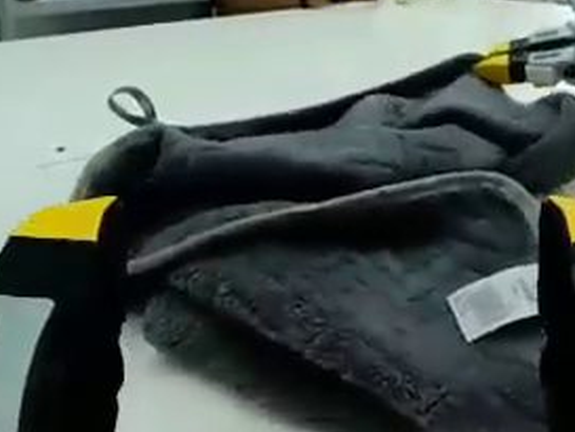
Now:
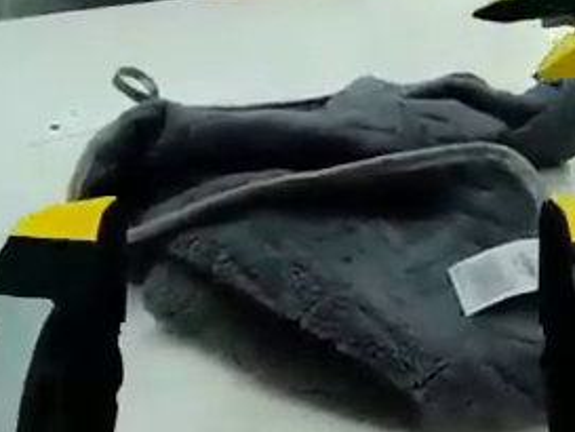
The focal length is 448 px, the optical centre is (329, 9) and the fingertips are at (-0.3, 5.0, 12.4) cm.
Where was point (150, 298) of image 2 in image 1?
[150, 328]
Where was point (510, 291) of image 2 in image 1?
[510, 317]
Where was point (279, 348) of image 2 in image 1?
[281, 378]
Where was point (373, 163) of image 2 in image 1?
[371, 194]
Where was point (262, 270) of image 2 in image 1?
[262, 303]
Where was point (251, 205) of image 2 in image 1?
[250, 237]
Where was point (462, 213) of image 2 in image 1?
[459, 242]
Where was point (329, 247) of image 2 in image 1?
[329, 279]
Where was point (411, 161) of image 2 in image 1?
[409, 191]
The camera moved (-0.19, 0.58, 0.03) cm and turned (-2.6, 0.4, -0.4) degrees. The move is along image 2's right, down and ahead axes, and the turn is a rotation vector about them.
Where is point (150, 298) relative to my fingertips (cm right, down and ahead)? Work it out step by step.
Match in image 1: (150, 328)
Lens distortion: too large to triangulate
Estimated depth ≈ 15.3 cm
Right of the camera ≈ -7.8 cm
Down from the camera ≈ 12.5 cm
Offset = (right, down, depth) - fingertips = (-7.8, 12.5, 15.3) - (-0.3, 5.0, 12.4) = (-7.5, 7.5, 2.9) cm
Between the fingers? no
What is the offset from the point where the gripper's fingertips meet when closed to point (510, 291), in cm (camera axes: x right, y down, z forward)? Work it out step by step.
Match in image 1: (510, 317)
Lens distortion: too large to triangulate
Estimated depth ≈ 13.3 cm
Right of the camera ≈ 6.8 cm
Down from the camera ≈ 10.6 cm
Offset = (right, down, depth) - fingertips = (6.8, 10.6, 13.3) - (-0.3, 5.0, 12.4) = (7.1, 5.6, 0.9) cm
Between the fingers? no
